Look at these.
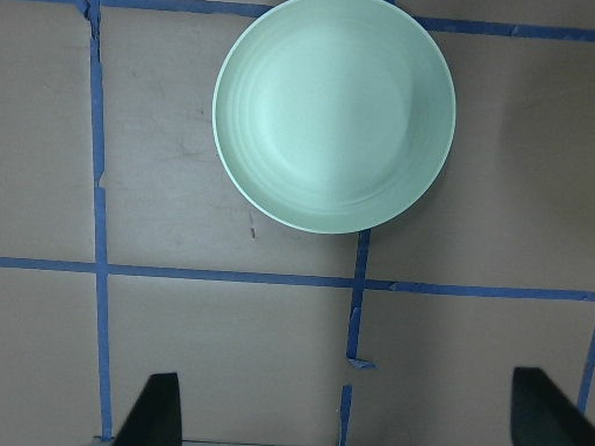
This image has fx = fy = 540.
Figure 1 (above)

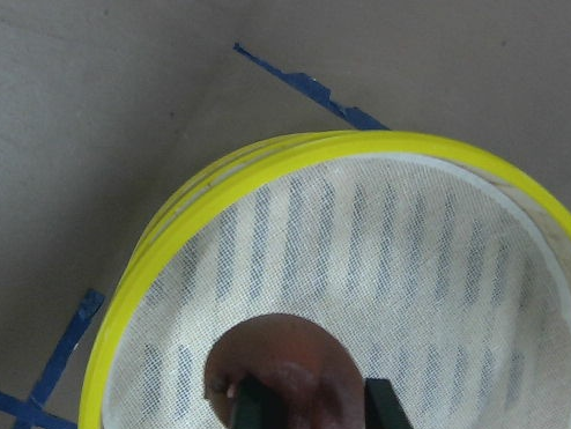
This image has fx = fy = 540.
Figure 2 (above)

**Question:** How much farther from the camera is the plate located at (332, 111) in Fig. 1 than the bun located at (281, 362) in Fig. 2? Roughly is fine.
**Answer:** 0.31 m

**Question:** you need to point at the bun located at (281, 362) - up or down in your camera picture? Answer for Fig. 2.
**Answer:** up

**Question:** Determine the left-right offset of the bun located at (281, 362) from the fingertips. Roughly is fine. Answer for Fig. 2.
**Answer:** left: 0.01 m

